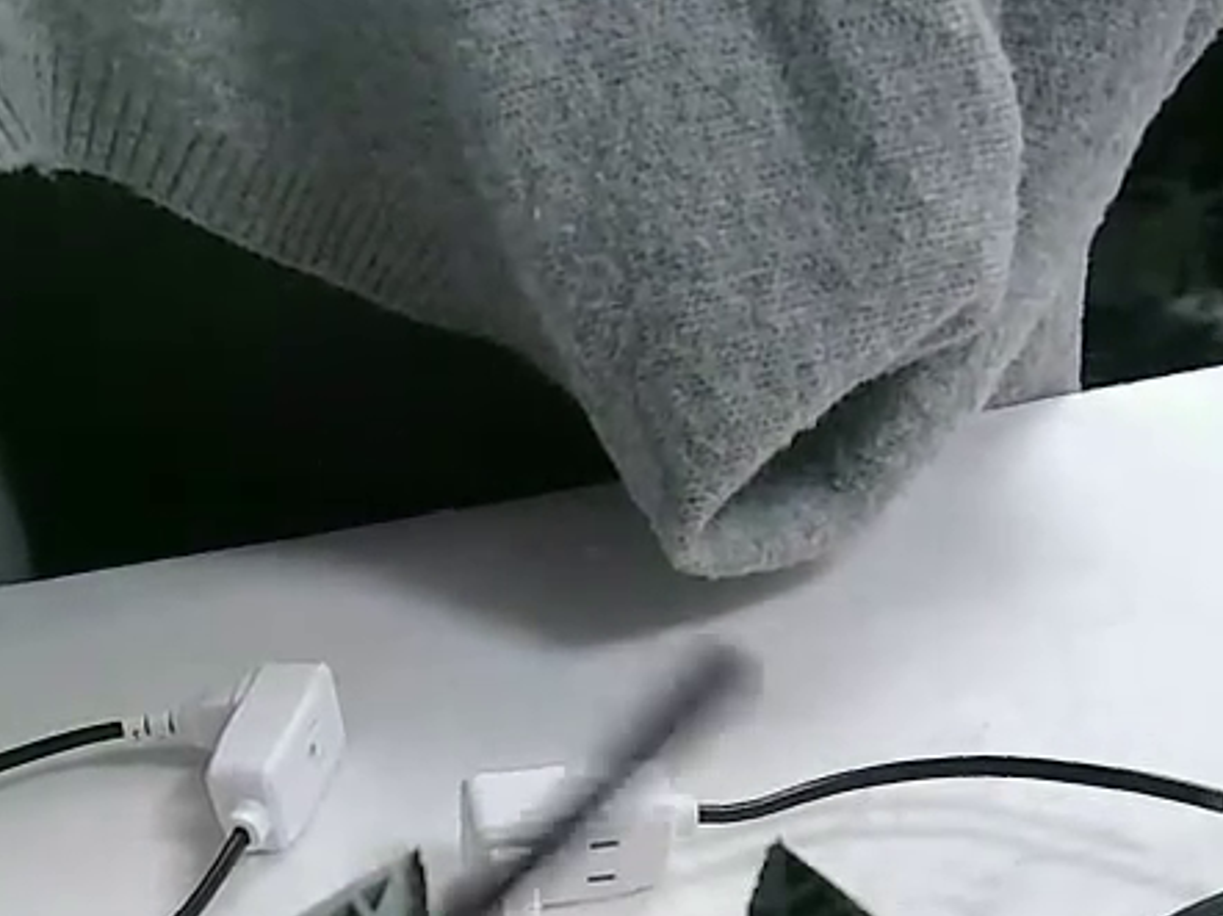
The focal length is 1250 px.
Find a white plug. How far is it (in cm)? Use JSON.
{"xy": [280, 748], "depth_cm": 27.0}
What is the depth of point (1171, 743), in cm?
29.4
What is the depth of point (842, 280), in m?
0.293
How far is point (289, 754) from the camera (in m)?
0.271
